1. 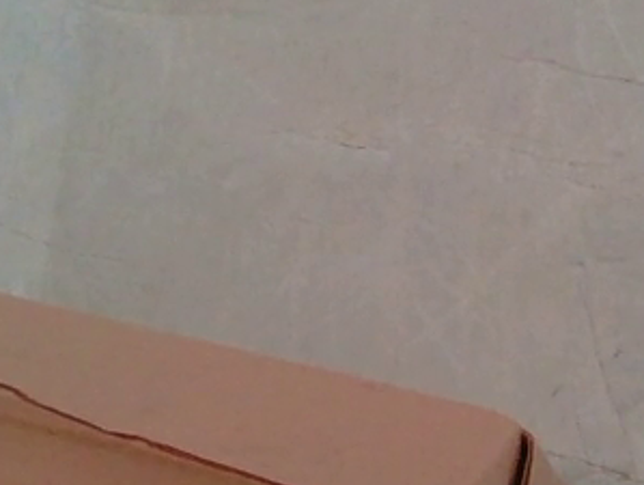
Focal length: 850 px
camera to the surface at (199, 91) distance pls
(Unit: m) roughly 0.291m
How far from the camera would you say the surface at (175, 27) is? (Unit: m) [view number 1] roughly 0.306m
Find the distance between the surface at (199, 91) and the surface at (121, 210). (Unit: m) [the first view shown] roughly 0.047m
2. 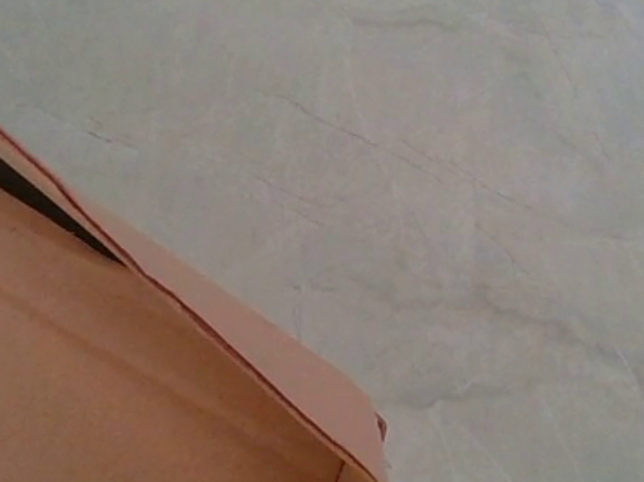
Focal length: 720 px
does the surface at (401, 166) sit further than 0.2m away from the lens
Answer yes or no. yes
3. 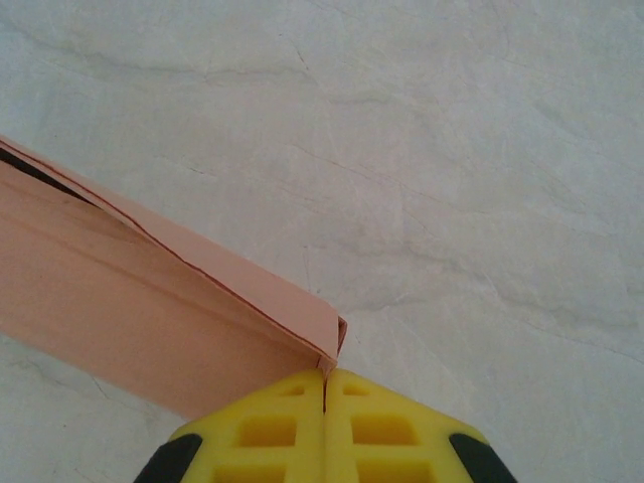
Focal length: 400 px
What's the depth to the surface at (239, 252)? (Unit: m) roughly 0.225m
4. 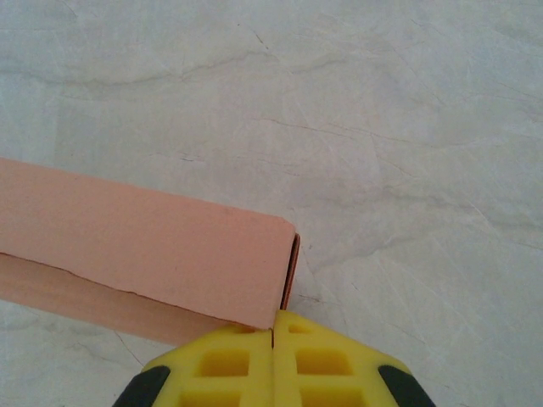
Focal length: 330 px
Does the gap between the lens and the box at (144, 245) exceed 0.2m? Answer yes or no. no
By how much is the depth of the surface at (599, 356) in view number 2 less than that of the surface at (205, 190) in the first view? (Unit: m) 0.037m
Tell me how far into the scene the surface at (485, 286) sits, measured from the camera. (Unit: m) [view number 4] roughly 0.191m
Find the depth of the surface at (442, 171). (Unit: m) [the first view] roughly 0.250m
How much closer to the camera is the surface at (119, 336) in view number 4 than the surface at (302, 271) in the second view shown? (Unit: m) 0.035m
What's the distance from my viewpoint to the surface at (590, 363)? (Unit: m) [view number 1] roughly 0.214m
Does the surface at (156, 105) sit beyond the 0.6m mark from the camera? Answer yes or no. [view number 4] no
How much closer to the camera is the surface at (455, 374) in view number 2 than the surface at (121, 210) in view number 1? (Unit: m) 0.055m
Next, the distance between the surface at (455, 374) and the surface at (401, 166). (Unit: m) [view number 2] roughly 0.075m
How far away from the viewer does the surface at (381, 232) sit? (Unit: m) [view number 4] roughly 0.205m
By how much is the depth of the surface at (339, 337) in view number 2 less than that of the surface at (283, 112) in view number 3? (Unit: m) 0.038m
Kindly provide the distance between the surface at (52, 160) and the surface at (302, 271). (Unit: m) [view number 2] roughly 0.086m
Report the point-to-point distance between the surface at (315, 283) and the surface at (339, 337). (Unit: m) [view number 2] roughly 0.019m
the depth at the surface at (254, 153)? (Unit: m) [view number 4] roughly 0.229m
